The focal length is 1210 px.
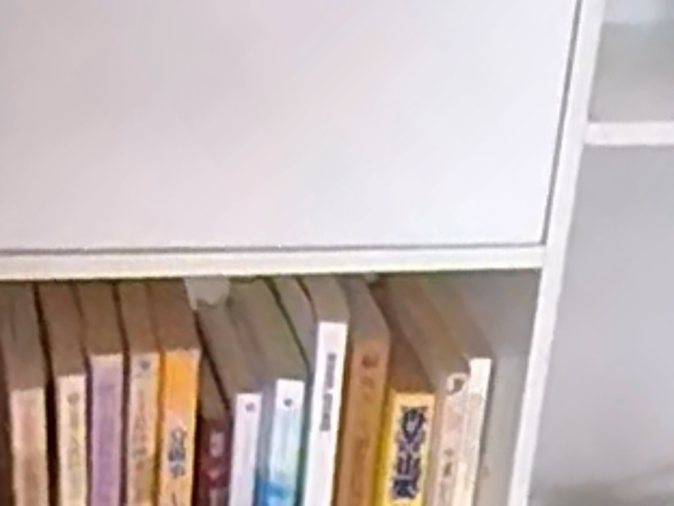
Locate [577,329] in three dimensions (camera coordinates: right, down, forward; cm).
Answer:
(17.5, 5.6, 87.1)

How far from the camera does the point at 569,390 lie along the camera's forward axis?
0.897 m

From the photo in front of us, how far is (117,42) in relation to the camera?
593 mm

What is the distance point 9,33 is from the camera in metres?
0.550

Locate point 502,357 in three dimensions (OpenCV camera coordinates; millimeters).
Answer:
(95, 61, 690)

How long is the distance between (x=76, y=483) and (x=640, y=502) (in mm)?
494

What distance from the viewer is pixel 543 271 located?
24.25 inches

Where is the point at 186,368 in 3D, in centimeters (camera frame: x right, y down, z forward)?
(-8.2, 6.4, 66.3)

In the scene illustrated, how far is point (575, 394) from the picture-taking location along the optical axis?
35.52 inches

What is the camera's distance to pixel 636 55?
28.27 inches

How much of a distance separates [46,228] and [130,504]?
0.176 m

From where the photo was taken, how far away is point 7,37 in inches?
21.72

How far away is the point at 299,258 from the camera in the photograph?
0.591 meters

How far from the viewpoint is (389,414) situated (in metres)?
0.696
